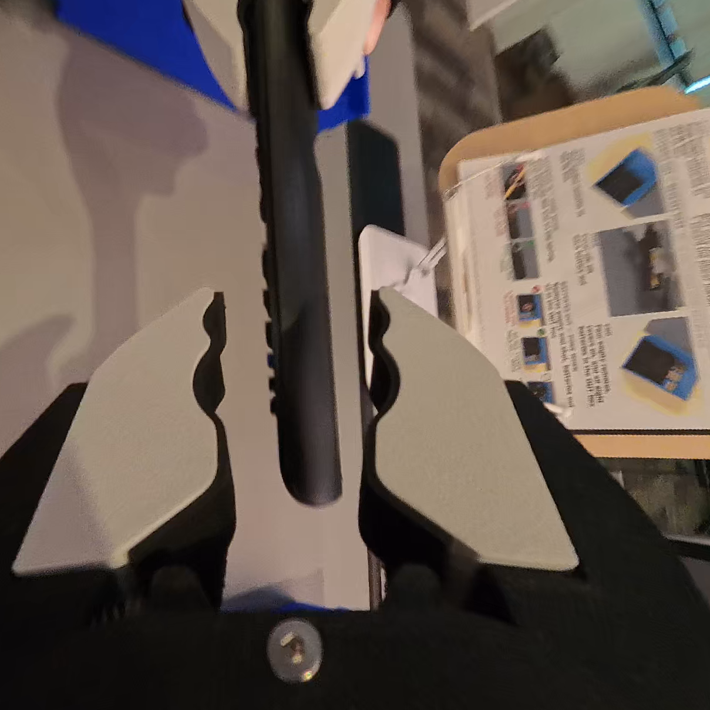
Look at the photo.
1. I'm trying to figure out if the spot at [692, 319] or the spot at [330, 214] is closer to the camera. Which?
A: the spot at [692, 319]
B: the spot at [330, 214]
A
2. What is the distance between the camera and the spot at [565, 366]?
A: 101.4 cm
B: 21.4 cm
C: 9.8 cm
D: 46.5 cm
D
3. Determine whether the spot at [373, 325] is positioned at a distance of less than 30 cm from the camera.
A: Yes
B: No
A
4. Depth comparison between the spot at [536, 526] and the spot at [77, 283]: which is farther?
A: the spot at [77, 283]
B: the spot at [536, 526]
A
5. At what distance from the camera does the spot at [514, 165] appear?
A: 49.9 cm
B: 82.4 cm
A
6. The spot at [373, 325] to the spot at [330, 214], how far?
A: 80.1 cm
B: 28.4 cm
C: 134.6 cm
D: 47.7 cm
D
7. need distance the spot at [536, 526] to the spot at [514, 165]
A: 29.7 cm
B: 50.0 cm
C: 84.1 cm
B
